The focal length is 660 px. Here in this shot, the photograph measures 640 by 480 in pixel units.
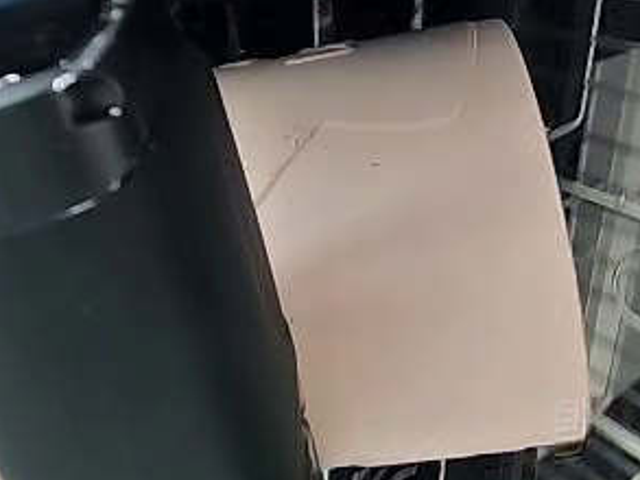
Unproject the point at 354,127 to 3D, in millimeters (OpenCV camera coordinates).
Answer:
(5, -18, 102)

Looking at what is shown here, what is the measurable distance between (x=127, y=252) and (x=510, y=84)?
6.7cm

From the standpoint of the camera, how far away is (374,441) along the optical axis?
11.0 cm

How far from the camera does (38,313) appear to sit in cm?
6.2

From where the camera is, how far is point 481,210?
101mm

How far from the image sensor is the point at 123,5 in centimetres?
5.7

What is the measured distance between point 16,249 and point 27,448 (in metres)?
0.023

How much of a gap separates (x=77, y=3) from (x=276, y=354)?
45 mm

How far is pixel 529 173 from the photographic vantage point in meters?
0.102

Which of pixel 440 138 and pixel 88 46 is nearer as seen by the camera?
pixel 88 46

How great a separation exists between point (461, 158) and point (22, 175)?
6.6 cm

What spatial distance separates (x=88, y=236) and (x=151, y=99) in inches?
0.55

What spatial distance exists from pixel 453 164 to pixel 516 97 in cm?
1.5

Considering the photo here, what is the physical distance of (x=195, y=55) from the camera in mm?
66

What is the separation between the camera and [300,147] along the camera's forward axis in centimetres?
10.1

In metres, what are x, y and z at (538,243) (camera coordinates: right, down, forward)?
(0.033, 0.000, 0.103)

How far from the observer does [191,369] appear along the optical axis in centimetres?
6.9

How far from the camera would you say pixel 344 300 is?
101 millimetres

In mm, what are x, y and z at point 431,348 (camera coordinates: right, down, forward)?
(17, 16, 104)
